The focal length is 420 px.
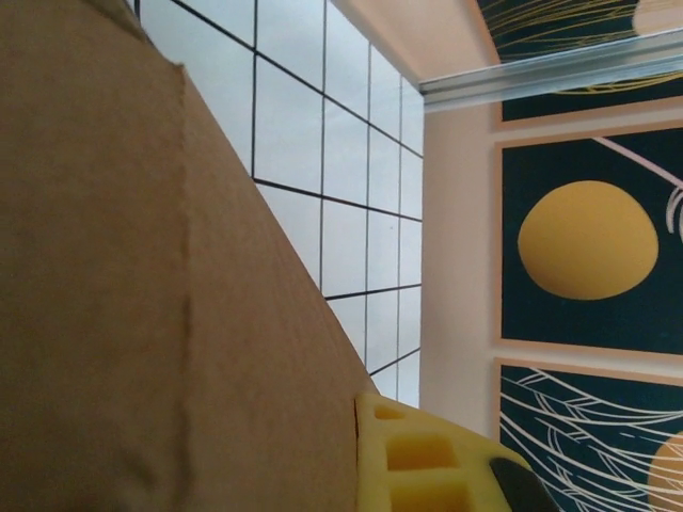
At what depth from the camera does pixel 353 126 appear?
46.6 cm

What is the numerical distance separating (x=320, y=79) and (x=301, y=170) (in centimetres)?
9.7

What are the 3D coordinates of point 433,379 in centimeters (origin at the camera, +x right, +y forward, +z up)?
(15.8, 70.4, -20.2)

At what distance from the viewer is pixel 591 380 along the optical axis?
61.4cm

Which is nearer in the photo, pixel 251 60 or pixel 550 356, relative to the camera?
pixel 251 60

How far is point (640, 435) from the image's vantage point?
1.915ft

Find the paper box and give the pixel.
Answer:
(128, 320)

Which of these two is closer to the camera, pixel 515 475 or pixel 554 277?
pixel 515 475

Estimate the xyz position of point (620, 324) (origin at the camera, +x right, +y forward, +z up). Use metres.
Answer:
(0.402, 0.598, -0.095)

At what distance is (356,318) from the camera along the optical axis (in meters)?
0.479

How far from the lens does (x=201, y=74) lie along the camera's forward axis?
27.9 centimetres

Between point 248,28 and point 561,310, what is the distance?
0.574 metres

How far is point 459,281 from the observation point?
70.3cm

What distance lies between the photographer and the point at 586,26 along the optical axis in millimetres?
535

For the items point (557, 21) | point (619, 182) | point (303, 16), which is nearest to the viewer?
point (303, 16)

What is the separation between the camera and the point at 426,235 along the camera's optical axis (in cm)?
68.5

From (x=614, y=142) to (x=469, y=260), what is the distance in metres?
0.268

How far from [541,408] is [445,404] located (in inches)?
5.85
